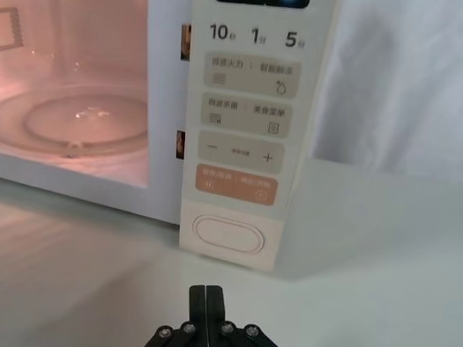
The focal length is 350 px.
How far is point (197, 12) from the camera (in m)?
0.205
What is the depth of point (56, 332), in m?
0.238
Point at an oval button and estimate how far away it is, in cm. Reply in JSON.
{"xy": [229, 233], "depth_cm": 27.3}
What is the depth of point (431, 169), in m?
0.528
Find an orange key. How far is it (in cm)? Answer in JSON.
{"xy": [240, 185], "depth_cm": 25.0}
